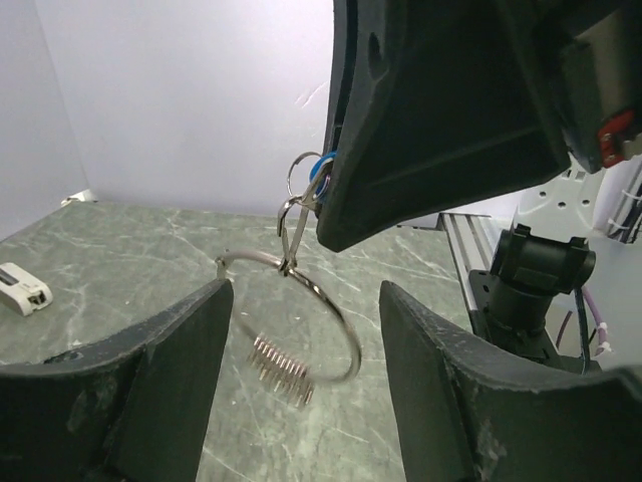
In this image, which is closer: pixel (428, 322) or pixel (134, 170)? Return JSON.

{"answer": "pixel (428, 322)"}

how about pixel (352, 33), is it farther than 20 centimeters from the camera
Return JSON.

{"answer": false}

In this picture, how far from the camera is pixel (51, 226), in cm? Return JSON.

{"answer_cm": 67}

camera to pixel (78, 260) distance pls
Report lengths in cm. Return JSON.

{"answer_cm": 58}

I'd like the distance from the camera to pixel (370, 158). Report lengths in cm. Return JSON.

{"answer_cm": 11}

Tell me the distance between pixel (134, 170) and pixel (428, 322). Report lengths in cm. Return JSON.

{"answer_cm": 80}

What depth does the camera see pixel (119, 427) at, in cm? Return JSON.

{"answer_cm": 7}

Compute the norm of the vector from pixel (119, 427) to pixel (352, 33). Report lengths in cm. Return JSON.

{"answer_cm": 10}

